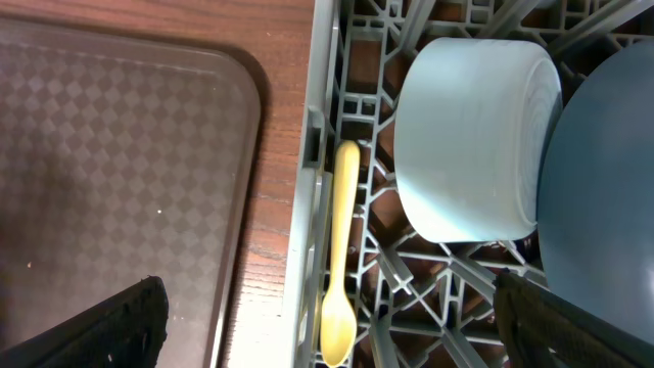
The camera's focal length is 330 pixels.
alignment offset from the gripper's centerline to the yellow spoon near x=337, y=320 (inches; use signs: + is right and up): [0.4, -4.6]
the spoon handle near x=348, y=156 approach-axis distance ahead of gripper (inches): 5.8
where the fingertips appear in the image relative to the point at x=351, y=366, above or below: above
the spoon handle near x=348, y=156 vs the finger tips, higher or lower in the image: higher
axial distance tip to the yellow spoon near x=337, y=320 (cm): 10.3
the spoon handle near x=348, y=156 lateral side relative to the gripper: right
